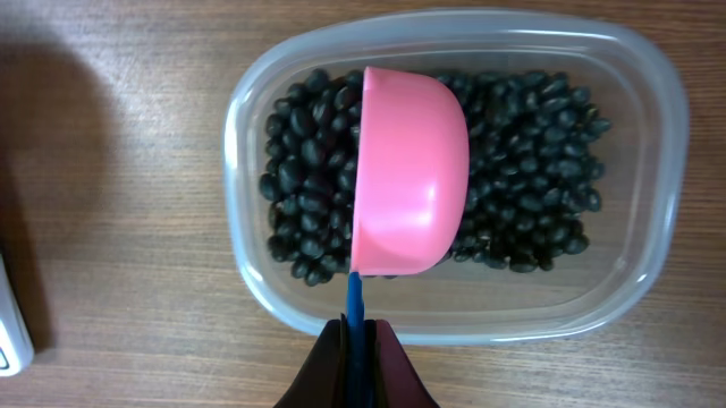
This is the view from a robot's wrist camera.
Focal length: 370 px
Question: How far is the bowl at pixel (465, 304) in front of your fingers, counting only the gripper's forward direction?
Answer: Still 103 millimeters.

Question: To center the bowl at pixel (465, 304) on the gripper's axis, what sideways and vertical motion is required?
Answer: The gripper should go 63 millimeters to the right and 75 millimeters down.

